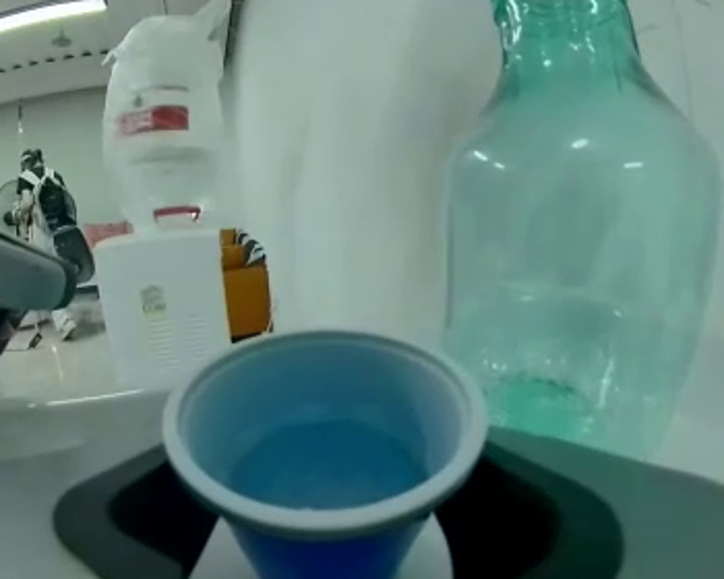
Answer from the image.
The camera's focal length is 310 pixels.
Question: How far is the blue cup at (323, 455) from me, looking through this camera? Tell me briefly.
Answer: Depth: 11.7 cm.

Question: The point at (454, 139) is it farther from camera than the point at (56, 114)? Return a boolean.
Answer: False

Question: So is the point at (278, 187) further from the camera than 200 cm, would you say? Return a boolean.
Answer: False

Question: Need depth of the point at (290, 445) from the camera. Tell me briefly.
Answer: Roughly 11.4 cm.

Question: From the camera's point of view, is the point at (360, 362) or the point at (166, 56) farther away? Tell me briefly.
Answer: That would be the point at (166, 56).

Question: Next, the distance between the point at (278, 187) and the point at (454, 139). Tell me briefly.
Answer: Roughly 102.4 cm.

